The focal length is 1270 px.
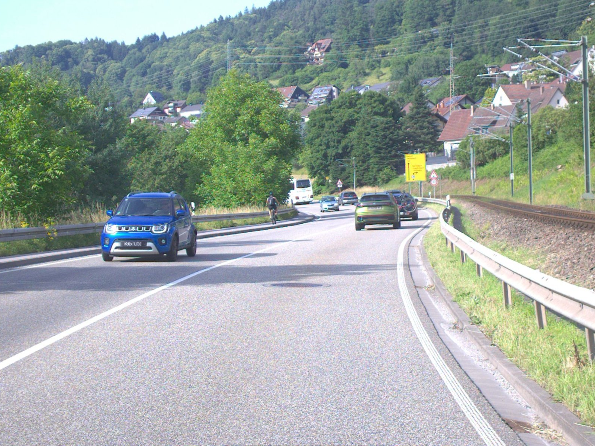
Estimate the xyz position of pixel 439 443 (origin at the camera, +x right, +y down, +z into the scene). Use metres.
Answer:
(0.86, 1.32, 7.68)

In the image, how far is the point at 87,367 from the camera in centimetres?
1060

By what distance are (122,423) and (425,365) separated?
3.43m

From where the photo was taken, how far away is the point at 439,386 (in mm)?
9896

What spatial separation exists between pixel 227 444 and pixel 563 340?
4670 millimetres

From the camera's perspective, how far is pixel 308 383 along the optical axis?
32.5ft

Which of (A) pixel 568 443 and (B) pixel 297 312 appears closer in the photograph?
(A) pixel 568 443

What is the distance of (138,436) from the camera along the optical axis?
25.7 feet

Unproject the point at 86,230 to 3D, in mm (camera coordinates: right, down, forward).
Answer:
(-6267, 228, 37876)

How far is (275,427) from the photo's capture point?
813 centimetres

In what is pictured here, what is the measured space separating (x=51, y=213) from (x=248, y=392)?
96.3 feet

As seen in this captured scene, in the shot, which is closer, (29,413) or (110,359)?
(29,413)

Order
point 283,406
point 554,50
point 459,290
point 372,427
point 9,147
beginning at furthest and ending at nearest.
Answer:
point 554,50 → point 9,147 → point 459,290 → point 283,406 → point 372,427

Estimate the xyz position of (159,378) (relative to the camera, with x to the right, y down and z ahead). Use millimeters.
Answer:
(-1093, 1223, 10110)

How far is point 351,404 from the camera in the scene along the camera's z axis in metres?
9.04

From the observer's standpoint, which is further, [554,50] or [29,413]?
[554,50]

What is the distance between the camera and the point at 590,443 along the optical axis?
7714mm

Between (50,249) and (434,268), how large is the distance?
9.63m

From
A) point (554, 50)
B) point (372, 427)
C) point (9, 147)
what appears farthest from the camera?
point (554, 50)

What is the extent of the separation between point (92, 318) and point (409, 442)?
7553 mm

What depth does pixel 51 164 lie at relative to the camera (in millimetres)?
35591

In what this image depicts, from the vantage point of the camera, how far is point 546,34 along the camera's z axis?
56.3 metres

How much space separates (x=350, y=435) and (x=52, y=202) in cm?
3089
